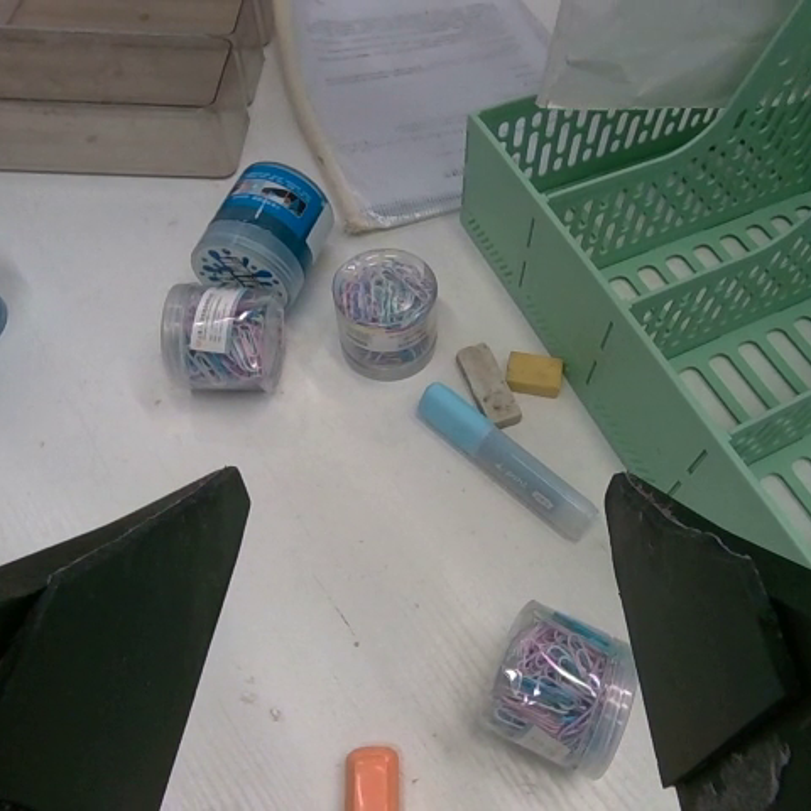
(1) To grasp the blue highlighter at x=504, y=462, what opening width is needed (inches)?
Solution: roughly 0.9 inches
(2) Work out how long the blue highlighter at x=504, y=462 is. Give it in inches.
Solution: roughly 4.6 inches
